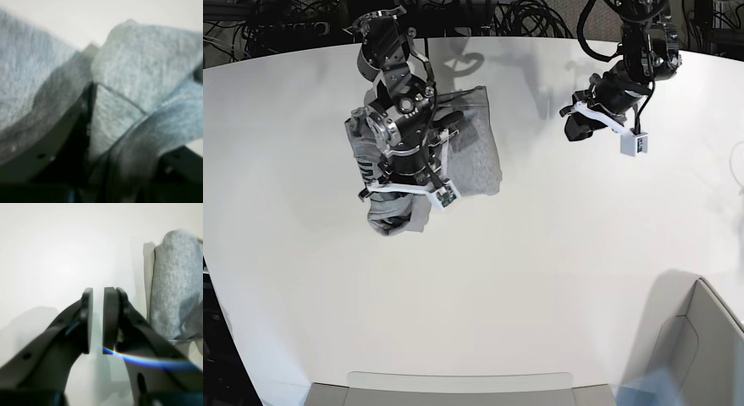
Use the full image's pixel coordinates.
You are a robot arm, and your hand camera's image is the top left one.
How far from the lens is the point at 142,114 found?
3.16 inches

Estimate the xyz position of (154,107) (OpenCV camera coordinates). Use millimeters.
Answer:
(28, 3, 80)

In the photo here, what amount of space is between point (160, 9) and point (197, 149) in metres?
0.26

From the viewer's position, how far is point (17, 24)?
0.14 metres

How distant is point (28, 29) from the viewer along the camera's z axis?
0.488 ft

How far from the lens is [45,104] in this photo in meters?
0.15

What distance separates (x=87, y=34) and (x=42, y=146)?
0.458 ft

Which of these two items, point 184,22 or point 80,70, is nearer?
point 80,70

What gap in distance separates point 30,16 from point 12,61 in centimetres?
4.4

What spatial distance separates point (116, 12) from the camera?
0.604 feet

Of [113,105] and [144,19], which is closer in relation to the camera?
[113,105]

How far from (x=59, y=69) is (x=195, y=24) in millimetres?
247

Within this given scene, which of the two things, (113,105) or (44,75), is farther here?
(44,75)

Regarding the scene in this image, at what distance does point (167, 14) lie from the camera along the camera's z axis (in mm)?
221

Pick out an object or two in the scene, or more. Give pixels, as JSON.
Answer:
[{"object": "cloth", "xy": [149, 65]}]

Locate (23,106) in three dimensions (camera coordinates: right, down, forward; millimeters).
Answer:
(-69, 5, 145)

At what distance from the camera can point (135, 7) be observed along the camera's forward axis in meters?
0.20

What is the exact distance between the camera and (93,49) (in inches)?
6.90
